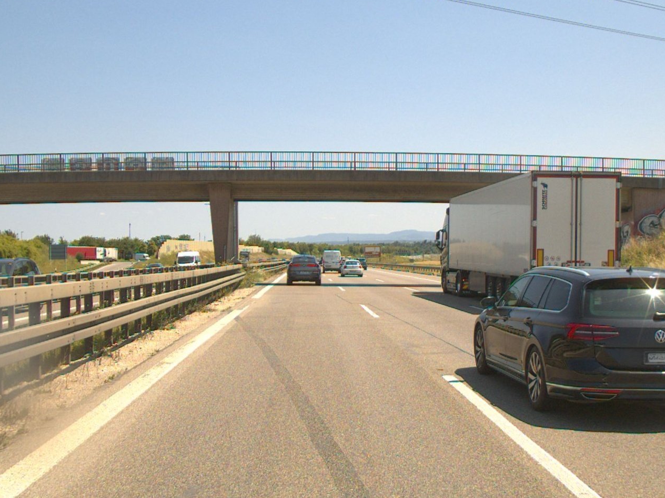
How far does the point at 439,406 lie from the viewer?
9140 millimetres

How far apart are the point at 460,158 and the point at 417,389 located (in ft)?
130

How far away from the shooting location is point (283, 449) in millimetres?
7037

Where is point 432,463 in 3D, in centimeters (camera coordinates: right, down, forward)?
(78, 161, 666)

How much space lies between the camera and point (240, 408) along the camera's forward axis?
898cm

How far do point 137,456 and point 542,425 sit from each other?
3.83 m

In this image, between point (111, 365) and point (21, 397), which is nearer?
point (21, 397)

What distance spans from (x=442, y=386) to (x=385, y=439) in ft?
10.5

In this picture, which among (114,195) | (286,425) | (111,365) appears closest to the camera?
(286,425)

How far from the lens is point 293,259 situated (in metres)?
48.3

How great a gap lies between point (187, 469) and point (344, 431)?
1923 mm

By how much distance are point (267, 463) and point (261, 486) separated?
77 centimetres

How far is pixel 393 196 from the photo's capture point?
49971 mm

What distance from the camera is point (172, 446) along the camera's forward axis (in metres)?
7.04

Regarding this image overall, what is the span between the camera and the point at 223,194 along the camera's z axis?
162 feet

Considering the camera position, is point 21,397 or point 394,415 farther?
point 21,397

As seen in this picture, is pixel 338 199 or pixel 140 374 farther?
pixel 338 199

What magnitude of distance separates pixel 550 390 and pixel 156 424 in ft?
12.7

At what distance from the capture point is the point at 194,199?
49.6 meters

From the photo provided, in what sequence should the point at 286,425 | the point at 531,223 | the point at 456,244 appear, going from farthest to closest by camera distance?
the point at 456,244
the point at 531,223
the point at 286,425

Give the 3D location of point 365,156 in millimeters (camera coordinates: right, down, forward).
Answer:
(1894, -5063, 48798)

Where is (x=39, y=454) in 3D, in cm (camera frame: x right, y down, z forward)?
(-233, 156, 673)

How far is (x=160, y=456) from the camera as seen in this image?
22.0 ft
